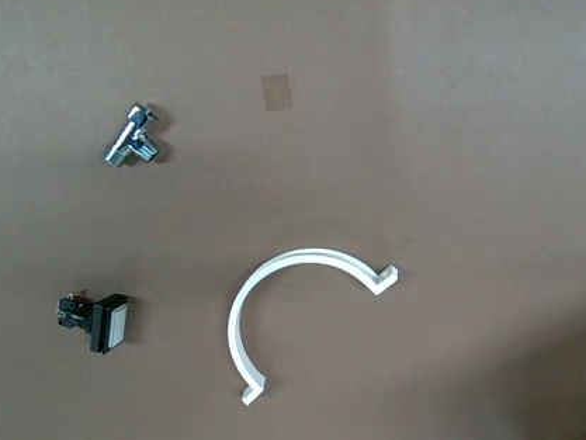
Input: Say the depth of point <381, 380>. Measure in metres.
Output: 0.54 metres
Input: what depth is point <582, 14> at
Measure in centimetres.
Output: 45 centimetres
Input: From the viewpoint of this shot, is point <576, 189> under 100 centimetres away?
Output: Yes
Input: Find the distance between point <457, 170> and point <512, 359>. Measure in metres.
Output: 0.20 metres
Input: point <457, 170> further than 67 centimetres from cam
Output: No
